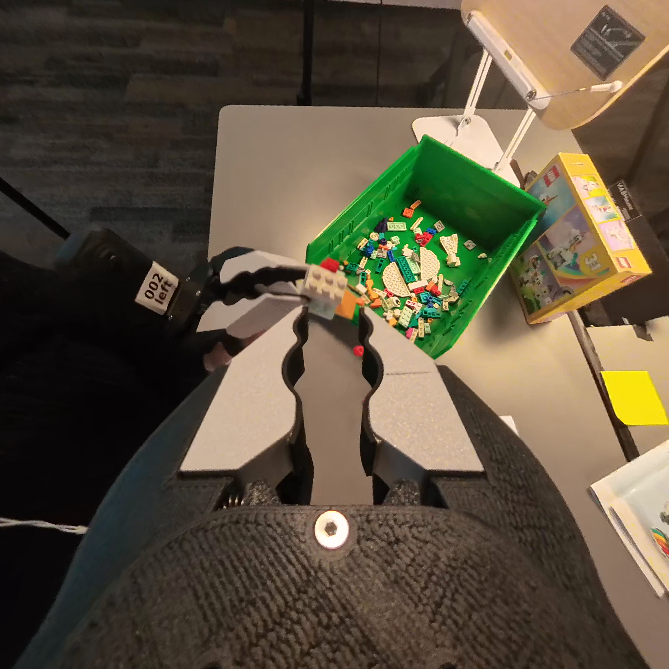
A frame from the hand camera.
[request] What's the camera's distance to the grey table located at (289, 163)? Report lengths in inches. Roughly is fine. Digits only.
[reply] 21
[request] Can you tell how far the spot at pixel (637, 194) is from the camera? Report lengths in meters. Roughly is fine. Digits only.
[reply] 1.56
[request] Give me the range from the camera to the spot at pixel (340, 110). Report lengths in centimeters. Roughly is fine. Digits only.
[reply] 59
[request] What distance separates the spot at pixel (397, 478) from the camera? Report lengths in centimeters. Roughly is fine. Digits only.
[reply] 7
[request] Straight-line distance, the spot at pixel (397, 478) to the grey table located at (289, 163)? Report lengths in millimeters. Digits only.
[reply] 595
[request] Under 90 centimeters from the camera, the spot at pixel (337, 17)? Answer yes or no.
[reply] no
